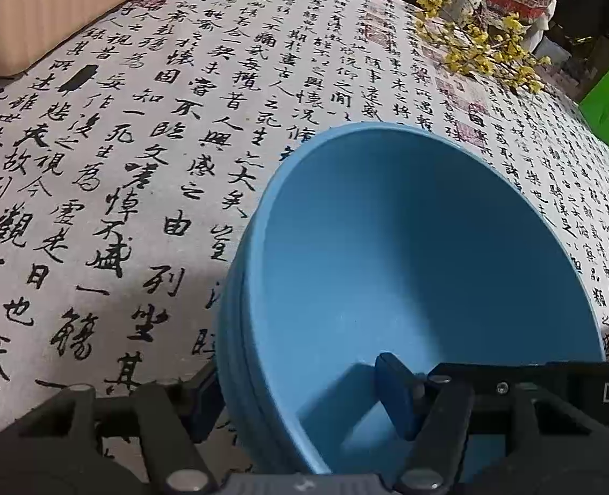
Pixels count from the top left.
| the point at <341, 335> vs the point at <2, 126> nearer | point at <341, 335> |
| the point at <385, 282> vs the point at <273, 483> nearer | point at <273, 483> |
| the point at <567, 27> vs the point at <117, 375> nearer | point at <117, 375> |
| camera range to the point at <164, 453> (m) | 0.06 |
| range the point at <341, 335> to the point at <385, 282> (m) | 0.04 |
